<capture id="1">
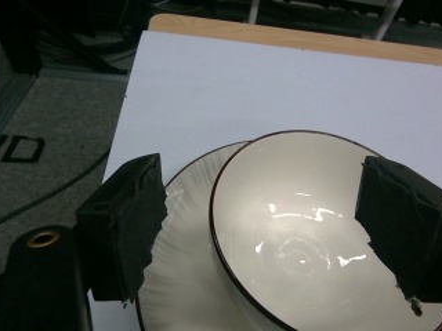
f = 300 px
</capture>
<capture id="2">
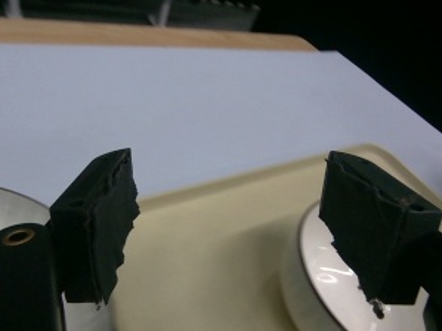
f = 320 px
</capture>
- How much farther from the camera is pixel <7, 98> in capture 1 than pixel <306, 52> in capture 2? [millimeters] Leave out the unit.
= 616
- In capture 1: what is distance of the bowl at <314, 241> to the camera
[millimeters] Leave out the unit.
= 197
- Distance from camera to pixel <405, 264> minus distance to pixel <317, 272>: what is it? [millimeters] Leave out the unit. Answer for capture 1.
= -111
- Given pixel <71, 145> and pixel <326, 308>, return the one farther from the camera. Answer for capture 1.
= pixel <71, 145>
